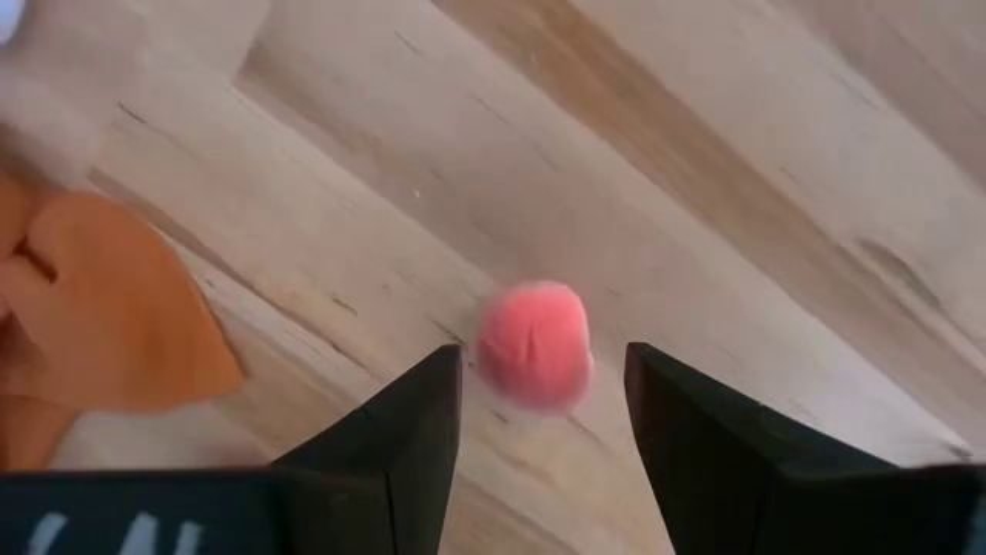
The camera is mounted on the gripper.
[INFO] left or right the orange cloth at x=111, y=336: left
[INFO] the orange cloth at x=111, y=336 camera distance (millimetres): 130
